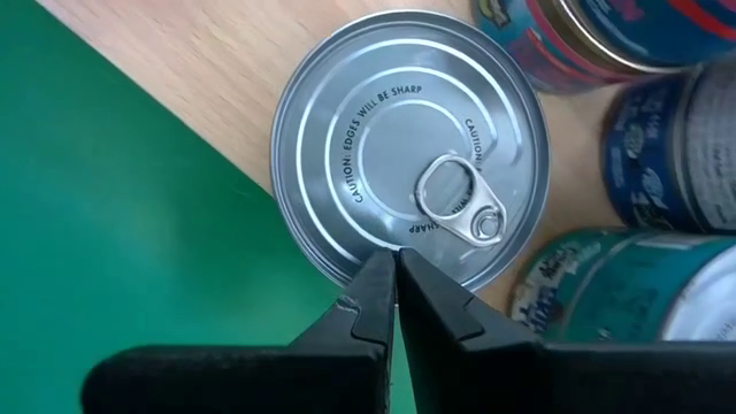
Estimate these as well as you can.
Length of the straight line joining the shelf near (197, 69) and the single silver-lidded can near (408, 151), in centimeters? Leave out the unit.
7.7

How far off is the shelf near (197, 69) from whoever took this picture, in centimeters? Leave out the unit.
12.4

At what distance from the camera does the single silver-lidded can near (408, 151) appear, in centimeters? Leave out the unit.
10.7

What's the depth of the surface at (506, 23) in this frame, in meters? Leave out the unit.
0.127

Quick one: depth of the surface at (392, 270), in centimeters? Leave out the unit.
9.0

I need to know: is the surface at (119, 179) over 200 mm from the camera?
Nope.

